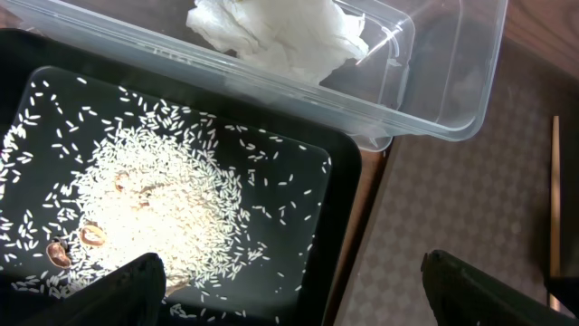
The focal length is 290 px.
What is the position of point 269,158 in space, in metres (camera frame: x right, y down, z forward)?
(-0.020, -0.004, 0.256)

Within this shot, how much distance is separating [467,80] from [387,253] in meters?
0.166

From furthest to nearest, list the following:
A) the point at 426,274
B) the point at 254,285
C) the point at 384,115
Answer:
the point at 254,285 → the point at 384,115 → the point at 426,274

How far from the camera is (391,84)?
0.282 m

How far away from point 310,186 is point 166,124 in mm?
132

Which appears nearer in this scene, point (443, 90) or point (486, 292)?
point (486, 292)

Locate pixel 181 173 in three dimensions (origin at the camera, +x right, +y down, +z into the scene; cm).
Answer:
(-9.0, 0.8, 24.0)

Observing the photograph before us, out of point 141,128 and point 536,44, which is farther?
point 536,44

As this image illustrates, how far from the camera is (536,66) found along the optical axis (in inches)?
12.90

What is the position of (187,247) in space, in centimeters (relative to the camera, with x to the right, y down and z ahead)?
(-8.5, 6.8, 24.0)

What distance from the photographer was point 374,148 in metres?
0.275

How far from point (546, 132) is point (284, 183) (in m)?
0.307

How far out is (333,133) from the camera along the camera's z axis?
0.237 m

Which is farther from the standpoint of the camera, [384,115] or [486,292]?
[384,115]

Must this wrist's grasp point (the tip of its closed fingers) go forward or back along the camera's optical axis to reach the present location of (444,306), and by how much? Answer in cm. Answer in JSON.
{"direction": "back", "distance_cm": 1.8}

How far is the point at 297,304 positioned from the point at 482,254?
7.95 inches

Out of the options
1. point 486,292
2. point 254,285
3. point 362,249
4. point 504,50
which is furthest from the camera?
point 504,50

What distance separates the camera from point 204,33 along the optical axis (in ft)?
0.737

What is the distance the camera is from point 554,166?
1.077 ft

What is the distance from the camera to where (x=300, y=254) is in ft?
0.855

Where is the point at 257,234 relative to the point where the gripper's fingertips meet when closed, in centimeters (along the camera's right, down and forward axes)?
(-2.9, 2.7, 15.7)

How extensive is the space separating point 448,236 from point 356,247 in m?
0.100

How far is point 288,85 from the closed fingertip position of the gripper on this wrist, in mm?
96

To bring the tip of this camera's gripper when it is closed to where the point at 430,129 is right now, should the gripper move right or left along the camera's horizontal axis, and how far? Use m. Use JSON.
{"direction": "right", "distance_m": 0.085}

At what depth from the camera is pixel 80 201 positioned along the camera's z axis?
0.223 meters

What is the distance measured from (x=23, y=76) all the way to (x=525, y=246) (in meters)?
0.489

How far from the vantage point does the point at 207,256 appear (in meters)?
0.243
